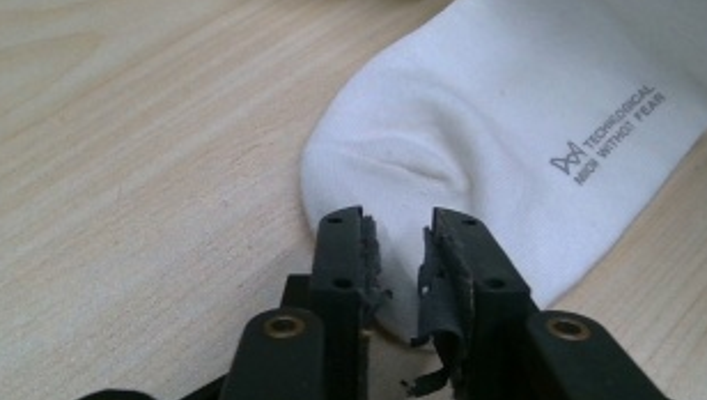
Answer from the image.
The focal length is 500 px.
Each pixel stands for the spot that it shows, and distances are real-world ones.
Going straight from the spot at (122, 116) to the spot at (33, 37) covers 40 mm.
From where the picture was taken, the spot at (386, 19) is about 159 mm away.
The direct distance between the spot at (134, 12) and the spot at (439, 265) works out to 123 mm.
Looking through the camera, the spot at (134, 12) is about 151 mm away.
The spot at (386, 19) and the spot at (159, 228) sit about 95 mm from each other.
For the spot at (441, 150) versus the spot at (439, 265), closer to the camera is the spot at (439, 265).
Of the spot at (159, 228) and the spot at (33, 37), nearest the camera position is the spot at (159, 228).
